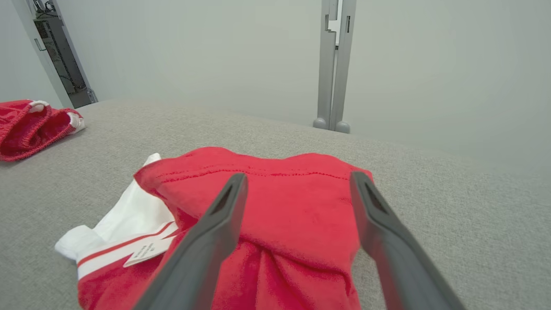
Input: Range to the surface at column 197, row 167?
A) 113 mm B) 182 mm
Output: B
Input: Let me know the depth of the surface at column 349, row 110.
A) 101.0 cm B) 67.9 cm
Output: B
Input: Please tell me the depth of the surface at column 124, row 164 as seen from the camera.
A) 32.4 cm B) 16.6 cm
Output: A
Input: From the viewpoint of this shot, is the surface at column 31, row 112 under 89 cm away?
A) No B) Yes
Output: B
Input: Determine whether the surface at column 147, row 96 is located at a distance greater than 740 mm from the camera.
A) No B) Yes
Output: B
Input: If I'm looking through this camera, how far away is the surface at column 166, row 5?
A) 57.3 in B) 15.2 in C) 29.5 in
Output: C
